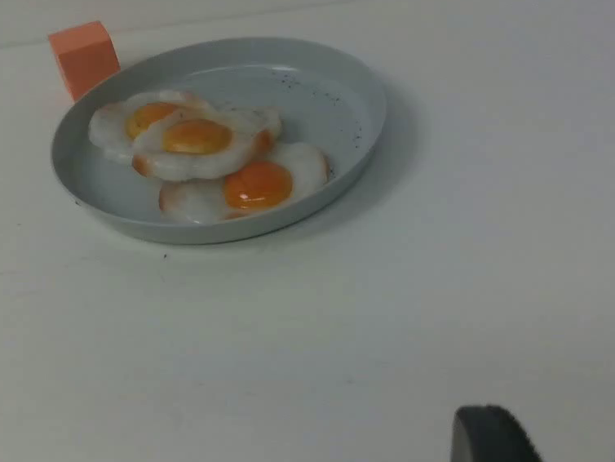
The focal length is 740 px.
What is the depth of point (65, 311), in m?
0.35
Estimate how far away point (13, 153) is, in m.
0.45
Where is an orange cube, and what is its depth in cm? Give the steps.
Pixel: (84, 53)
Opposite edges: (59, 69), (114, 48)
Size in pixels = sqrt((114 - 59)^2 + (69 - 48)^2) = 59 px
Actual size ≈ 3.7 cm
Distance = focal length * actual size / size in pixels = 740 * 3.7 / 59 = 46.4 cm
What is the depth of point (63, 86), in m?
0.51
